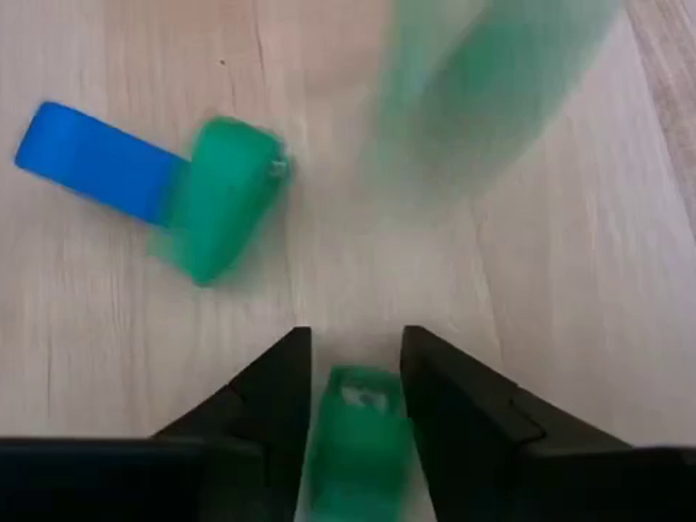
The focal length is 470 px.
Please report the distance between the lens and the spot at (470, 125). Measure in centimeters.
12 centimeters
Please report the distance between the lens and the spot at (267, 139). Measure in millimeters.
104 millimeters
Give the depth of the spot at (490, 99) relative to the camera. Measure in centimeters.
12 centimeters
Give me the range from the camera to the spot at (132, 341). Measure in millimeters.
114 millimeters
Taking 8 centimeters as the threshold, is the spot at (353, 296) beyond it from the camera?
yes
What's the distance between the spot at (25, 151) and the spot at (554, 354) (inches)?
5 inches
